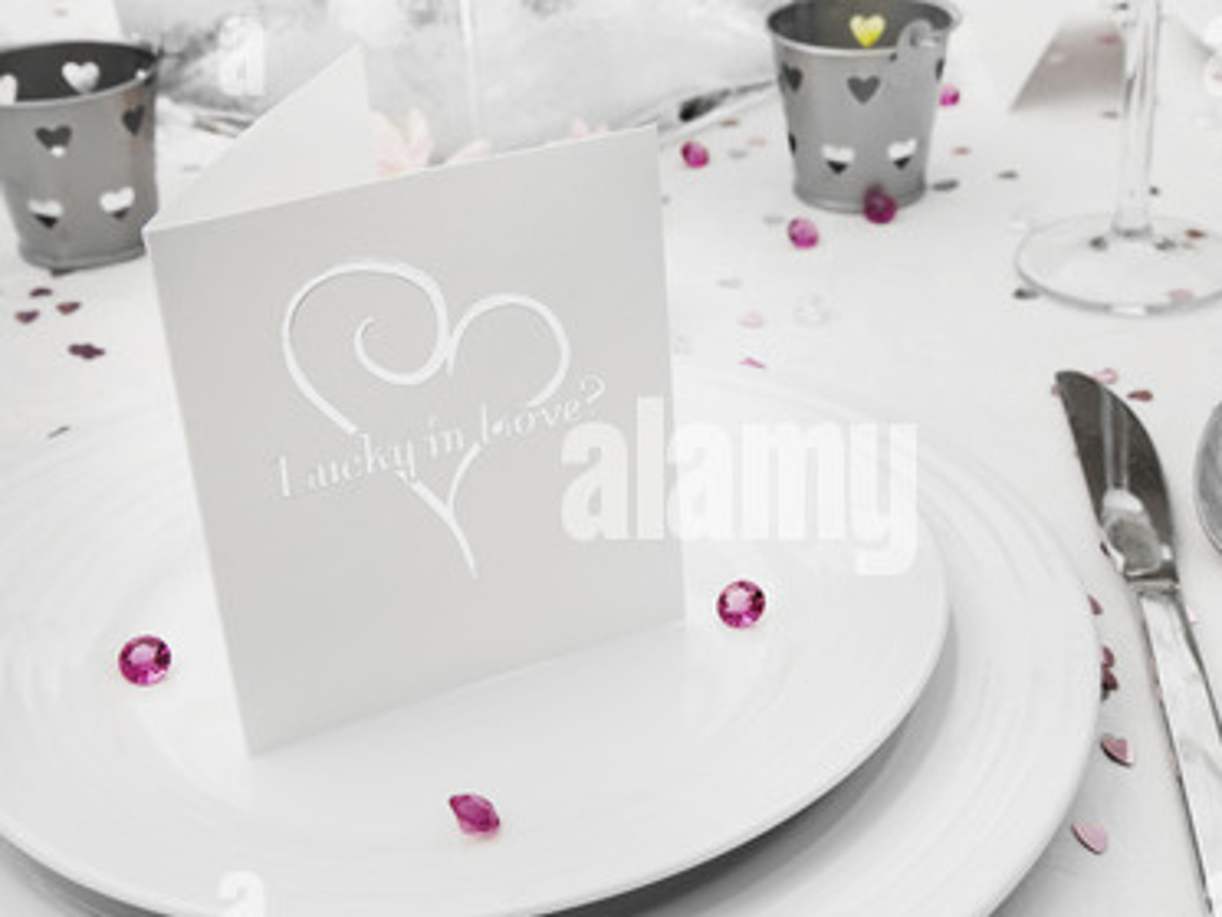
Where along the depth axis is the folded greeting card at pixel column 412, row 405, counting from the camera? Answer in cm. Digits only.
54.6
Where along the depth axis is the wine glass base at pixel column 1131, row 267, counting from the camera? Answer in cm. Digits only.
84.7
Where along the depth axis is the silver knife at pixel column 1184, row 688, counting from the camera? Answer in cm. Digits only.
59.3
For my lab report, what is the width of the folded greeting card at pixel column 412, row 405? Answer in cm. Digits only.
10.0
